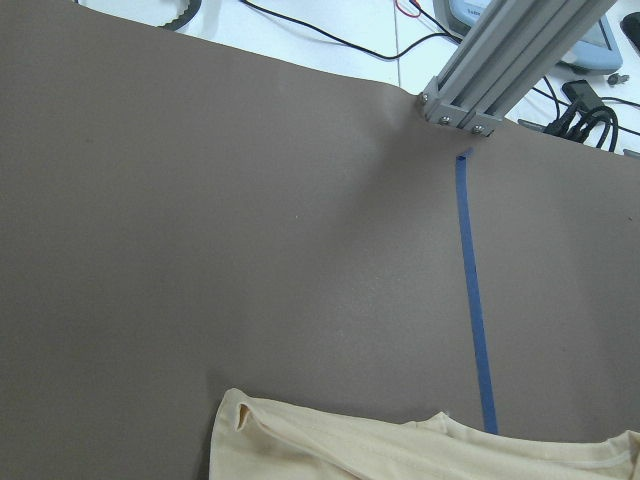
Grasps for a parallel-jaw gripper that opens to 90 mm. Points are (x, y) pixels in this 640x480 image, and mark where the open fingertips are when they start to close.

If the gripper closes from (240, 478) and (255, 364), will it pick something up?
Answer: Yes

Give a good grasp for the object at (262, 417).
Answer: [[243, 474], [273, 373]]

